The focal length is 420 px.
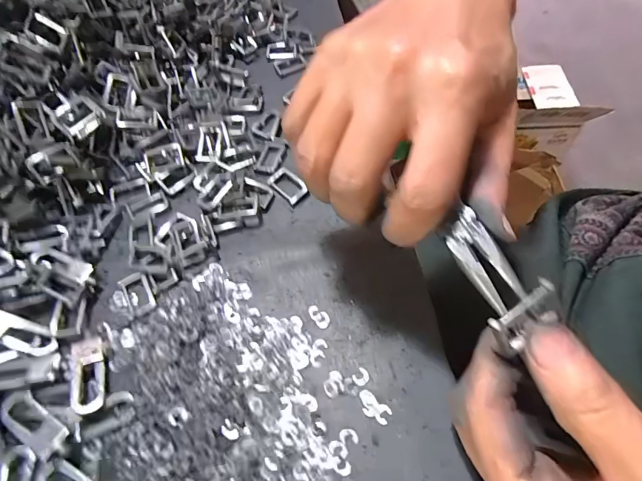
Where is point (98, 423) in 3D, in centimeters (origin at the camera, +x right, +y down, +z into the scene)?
(-10.6, 8.7, 20.3)

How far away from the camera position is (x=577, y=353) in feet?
0.448

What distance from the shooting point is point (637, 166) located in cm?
138.1

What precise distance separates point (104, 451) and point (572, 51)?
1995mm

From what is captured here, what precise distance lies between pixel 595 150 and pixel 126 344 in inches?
62.75

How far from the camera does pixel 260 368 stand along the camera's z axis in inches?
8.38

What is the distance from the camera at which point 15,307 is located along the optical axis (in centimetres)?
23.4

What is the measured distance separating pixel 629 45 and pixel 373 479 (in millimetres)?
2076

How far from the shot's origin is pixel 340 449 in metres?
0.192

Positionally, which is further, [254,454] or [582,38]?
[582,38]

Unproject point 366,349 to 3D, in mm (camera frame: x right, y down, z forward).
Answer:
(24, 56, 216)

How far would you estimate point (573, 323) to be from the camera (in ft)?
1.001

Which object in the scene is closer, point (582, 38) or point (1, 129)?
point (1, 129)

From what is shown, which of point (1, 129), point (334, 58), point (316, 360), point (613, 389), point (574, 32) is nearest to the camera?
point (613, 389)

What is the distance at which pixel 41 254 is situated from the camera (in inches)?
9.91

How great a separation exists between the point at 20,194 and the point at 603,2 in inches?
78.71

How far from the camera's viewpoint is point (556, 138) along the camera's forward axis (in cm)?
100.3

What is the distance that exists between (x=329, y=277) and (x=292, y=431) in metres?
0.083

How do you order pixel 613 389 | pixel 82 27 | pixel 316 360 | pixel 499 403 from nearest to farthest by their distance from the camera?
pixel 613 389 → pixel 499 403 → pixel 316 360 → pixel 82 27

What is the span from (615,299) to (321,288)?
21.9 centimetres

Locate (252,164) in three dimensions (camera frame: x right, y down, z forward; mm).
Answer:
(-47, -52, 288)

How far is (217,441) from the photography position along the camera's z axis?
19.2 cm

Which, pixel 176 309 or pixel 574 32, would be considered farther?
pixel 574 32
